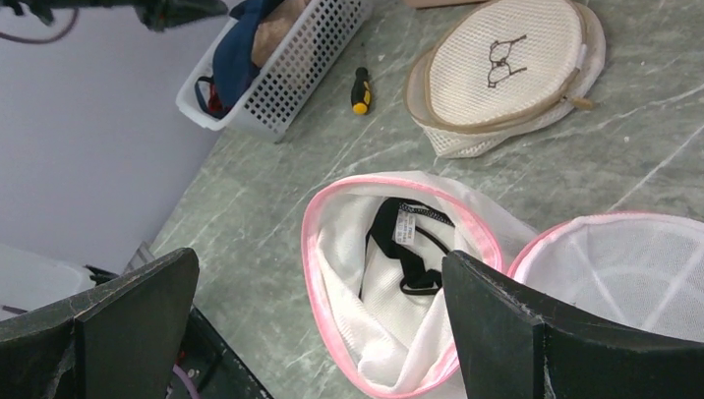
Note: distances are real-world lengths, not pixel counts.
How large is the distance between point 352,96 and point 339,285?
30.5 centimetres

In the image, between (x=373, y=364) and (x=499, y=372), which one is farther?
(x=373, y=364)

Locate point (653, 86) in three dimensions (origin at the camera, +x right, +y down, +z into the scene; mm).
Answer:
(240, -90, 348)

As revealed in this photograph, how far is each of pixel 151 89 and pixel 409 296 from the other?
631mm

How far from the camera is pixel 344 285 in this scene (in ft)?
1.08

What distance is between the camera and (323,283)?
0.34 metres

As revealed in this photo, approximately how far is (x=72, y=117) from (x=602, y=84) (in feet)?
2.43

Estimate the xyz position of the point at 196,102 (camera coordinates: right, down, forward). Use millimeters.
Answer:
(-275, -170, 741)

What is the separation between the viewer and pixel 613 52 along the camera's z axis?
1.265 feet

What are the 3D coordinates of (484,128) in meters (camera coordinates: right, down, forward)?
(0.120, -0.065, 0.393)

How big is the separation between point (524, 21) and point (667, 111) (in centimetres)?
15.6

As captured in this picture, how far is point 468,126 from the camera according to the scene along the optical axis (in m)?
0.40

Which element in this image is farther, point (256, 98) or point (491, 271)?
point (256, 98)

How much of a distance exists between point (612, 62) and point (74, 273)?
0.58 m

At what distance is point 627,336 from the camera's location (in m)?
0.07

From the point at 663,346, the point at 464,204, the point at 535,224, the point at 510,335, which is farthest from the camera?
the point at 535,224

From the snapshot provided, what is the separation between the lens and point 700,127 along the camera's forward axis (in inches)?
12.33

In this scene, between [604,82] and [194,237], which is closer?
[604,82]

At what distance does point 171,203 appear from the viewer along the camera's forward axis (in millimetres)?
815

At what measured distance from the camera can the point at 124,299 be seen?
0.315ft

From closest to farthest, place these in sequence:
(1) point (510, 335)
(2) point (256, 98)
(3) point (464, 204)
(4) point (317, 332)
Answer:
1. (1) point (510, 335)
2. (3) point (464, 204)
3. (4) point (317, 332)
4. (2) point (256, 98)

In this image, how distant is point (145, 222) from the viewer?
0.79m

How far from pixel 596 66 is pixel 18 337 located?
42.9 centimetres
